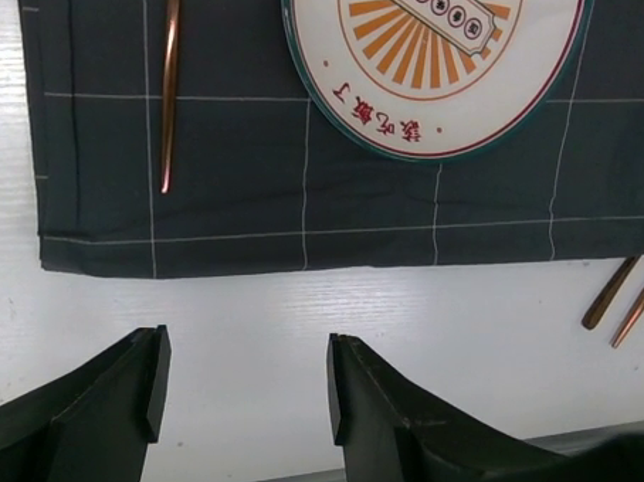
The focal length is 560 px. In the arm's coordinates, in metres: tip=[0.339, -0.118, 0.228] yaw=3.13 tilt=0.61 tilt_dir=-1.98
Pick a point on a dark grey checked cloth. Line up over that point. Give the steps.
Dark grey checked cloth: pixel (274, 194)
Where the gripper would land: (169, 202)
Gap right in the image ≈ 0.067 m
Gap up in the image ≈ 0.001 m
Image right, in the arm's axes = (cos(yaw), sin(yaw)) = (cos(3.13), sin(3.13)) = (-1.000, 0.012)
Image up, in the arm's axes = (-sin(yaw), cos(yaw)) = (-0.012, -1.000)
Move = gap right × image right + gap up × image up = 0.067 × (-1.000, 0.012) + 0.001 × (-0.012, -1.000) = (-0.067, 0.000) m
Target = tip + move = (0.339, -0.118) + (-0.067, 0.000) = (0.272, -0.118) m
Distance to move = √((-0.067)² + 0.000²) = 0.067 m
Lined up already (within 0.02 m)? 0.067 ≥ 0.02, so no
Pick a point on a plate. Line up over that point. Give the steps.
Plate: pixel (429, 41)
Where the gripper would land: (169, 202)
Gap right in the image ≈ 0.165 m
Gap up in the image ≈ 0.095 m
Image right, in the arm's axes = (cos(yaw), sin(yaw)) = (cos(3.13), sin(3.13)) = (-1.000, 0.012)
Image up, in the arm's axes = (-sin(yaw), cos(yaw)) = (-0.012, -1.000)
Move = gap right × image right + gap up × image up = 0.165 × (-1.000, 0.012) + 0.095 × (-0.012, -1.000) = (-0.166, -0.093) m
Target = tip + move = (0.339, -0.118) + (-0.166, -0.093) = (0.173, -0.211) m
Distance to move = √((-0.166)² + (-0.093)²) = 0.190 m
Lined up already (within 0.02 m)? 0.190 ≥ 0.02, so no
